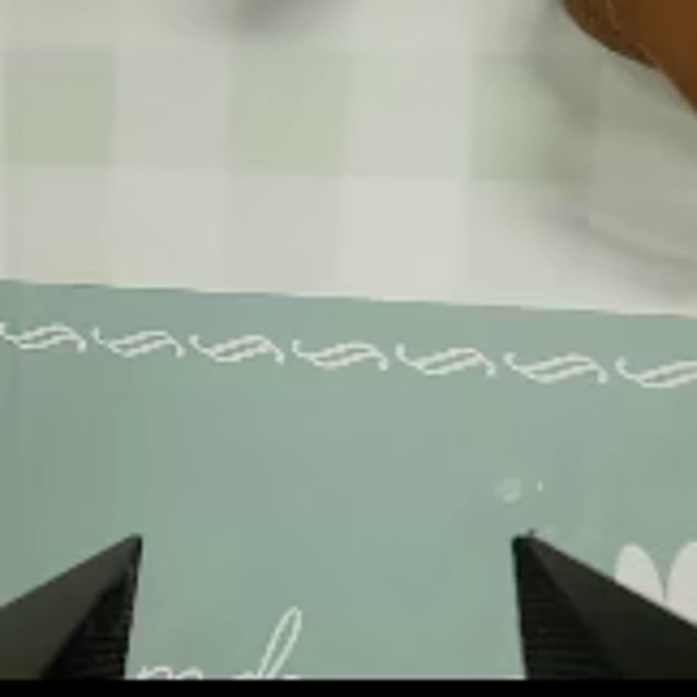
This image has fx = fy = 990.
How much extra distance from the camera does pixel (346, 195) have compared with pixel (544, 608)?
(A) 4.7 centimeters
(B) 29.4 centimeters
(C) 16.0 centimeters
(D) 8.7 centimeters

(C) 16.0 centimeters

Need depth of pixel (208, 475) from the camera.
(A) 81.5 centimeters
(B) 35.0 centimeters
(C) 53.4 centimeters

(B) 35.0 centimeters

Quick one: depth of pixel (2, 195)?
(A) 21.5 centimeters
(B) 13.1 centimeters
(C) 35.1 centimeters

(C) 35.1 centimeters

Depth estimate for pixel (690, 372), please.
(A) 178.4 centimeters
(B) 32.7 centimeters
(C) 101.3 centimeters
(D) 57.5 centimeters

(B) 32.7 centimeters

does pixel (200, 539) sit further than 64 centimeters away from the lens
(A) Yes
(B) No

(B) No

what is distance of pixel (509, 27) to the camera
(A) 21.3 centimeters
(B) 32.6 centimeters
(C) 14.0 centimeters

(B) 32.6 centimeters

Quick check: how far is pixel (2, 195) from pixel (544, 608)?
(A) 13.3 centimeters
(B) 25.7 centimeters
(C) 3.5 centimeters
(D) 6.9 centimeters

(B) 25.7 centimeters

